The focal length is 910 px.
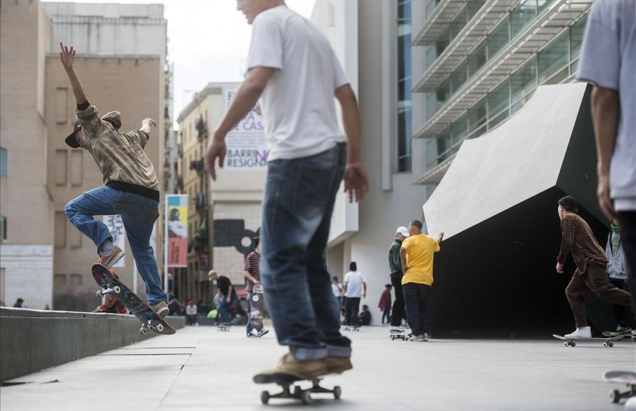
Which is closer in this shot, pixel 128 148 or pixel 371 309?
pixel 128 148

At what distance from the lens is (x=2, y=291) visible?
2179 inches

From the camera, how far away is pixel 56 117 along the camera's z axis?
60000 millimetres

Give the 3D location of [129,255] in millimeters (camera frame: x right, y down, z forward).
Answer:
(-12465, 3279, 60344)

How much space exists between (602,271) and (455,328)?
554 cm

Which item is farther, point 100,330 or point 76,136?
point 100,330

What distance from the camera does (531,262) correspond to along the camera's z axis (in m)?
15.8

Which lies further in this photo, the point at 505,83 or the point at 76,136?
the point at 505,83

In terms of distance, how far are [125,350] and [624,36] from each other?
7.56m

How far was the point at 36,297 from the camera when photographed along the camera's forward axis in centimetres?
5634

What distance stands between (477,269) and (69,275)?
157 ft

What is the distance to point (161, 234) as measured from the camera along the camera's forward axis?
69.6 meters

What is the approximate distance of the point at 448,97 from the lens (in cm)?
4059

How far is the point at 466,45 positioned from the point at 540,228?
69.9 ft

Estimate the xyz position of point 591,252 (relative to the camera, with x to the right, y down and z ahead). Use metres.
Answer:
(3.36, 0.58, 11.23)

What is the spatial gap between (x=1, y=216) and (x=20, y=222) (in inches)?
45.5

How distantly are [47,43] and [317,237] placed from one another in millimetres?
61341

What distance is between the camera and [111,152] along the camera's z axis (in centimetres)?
761

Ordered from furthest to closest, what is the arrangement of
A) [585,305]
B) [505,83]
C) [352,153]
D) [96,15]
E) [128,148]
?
[96,15], [505,83], [585,305], [128,148], [352,153]

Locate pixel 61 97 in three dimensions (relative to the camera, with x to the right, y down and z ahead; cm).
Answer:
(-1687, -714, 6006)

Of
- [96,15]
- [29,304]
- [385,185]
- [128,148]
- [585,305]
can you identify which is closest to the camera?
[128,148]

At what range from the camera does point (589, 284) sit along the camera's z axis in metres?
11.3

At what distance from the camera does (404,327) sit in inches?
1096
